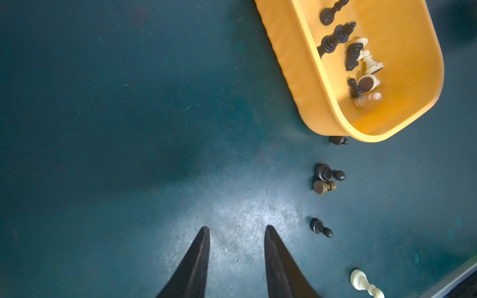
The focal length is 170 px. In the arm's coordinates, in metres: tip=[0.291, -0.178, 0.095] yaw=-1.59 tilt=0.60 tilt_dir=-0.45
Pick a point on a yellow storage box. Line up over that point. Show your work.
Yellow storage box: at (395, 24)
Where the gripper would land: (214, 202)
Error right in the image ≈ 0.210 m
Error up in the image ≈ 0.193 m
Image right, in the arm's axes = (cos(yaw), sin(yaw)) = (cos(-1.59), sin(-1.59)) = (-0.019, -1.000)
Image up, in the arm's axes = (-sin(yaw), cos(yaw)) = (1.000, -0.019)
Move = error right × image right + error up × image up = 0.210 × (-0.019, -1.000) + 0.193 × (1.000, -0.019) = (0.189, -0.214) m
Target = tip + move = (0.291, -0.178) + (0.189, -0.214) = (0.480, -0.392) m
Distance to move = √(0.189² + (-0.214)²) = 0.286 m
Lined up to begin with (within 0.02 m)? 0.286 ≥ 0.02, so no
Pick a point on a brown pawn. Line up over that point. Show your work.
Brown pawn: at (322, 186)
Where the gripper would land: (214, 202)
Error right in the image ≈ 0.125 m
Error up in the image ≈ 0.010 m
Image right, in the arm's axes = (cos(yaw), sin(yaw)) = (cos(-1.59), sin(-1.59)) = (-0.019, -1.000)
Image up, in the arm's axes = (-sin(yaw), cos(yaw)) = (1.000, -0.019)
Move = error right × image right + error up × image up = 0.125 × (-0.019, -1.000) + 0.010 × (1.000, -0.019) = (0.008, -0.125) m
Target = tip + move = (0.291, -0.178) + (0.008, -0.125) = (0.299, -0.303) m
Distance to move = √(0.008² + (-0.125)²) = 0.125 m
Lined up to begin with (within 0.02 m)? 0.125 ≥ 0.02, so no
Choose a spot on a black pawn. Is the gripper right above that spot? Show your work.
Black pawn: at (327, 16)
Where the gripper would land: (214, 202)
Error right in the image ≈ 0.139 m
Error up in the image ≈ 0.211 m
Image right, in the arm's axes = (cos(yaw), sin(yaw)) = (cos(-1.59), sin(-1.59)) = (-0.019, -1.000)
Image up, in the arm's axes = (-sin(yaw), cos(yaw)) = (1.000, -0.019)
Move = error right × image right + error up × image up = 0.139 × (-0.019, -1.000) + 0.211 × (1.000, -0.019) = (0.208, -0.143) m
Target = tip + move = (0.291, -0.178) + (0.208, -0.143) = (0.499, -0.321) m
Distance to move = √(0.208² + (-0.143)²) = 0.252 m
Lined up (within 0.02 m)? 0.252 ≥ 0.02, so no
